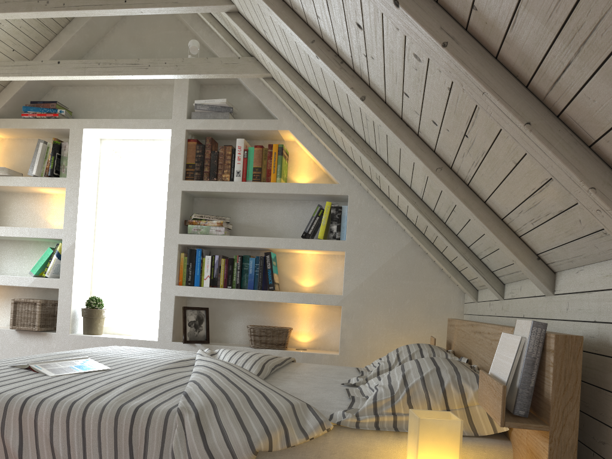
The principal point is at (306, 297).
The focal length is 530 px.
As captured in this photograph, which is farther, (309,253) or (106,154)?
(106,154)

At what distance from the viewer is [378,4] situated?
0.84 metres

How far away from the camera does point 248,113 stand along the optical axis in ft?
11.2

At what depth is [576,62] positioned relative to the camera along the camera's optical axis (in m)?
0.62

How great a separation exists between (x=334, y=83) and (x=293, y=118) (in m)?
1.52

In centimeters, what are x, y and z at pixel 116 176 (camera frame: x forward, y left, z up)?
(365, 132, 84)

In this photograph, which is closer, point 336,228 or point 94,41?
point 336,228

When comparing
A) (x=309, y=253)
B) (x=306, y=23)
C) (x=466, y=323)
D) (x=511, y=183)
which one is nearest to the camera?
(x=511, y=183)

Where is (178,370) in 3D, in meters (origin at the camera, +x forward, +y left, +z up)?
(1.91, 0.46, -0.27)

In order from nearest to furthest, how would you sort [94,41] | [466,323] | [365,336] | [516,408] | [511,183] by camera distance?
[516,408]
[511,183]
[466,323]
[365,336]
[94,41]

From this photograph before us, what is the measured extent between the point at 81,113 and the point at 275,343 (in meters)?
2.10

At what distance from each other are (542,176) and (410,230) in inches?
63.7

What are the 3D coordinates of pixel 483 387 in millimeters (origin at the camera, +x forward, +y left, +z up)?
(1150, -388, -196)

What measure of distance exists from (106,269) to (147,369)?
2038 mm

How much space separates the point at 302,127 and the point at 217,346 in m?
1.41

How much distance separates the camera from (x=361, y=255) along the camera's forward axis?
10.1ft

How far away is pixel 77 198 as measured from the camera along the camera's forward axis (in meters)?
3.37

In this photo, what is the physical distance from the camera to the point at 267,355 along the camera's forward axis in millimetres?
2350

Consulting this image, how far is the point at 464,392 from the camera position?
1.29 m

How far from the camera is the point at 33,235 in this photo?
342cm

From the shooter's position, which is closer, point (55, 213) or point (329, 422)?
point (329, 422)

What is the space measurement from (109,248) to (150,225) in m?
0.33

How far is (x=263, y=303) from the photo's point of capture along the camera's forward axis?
3.37 m
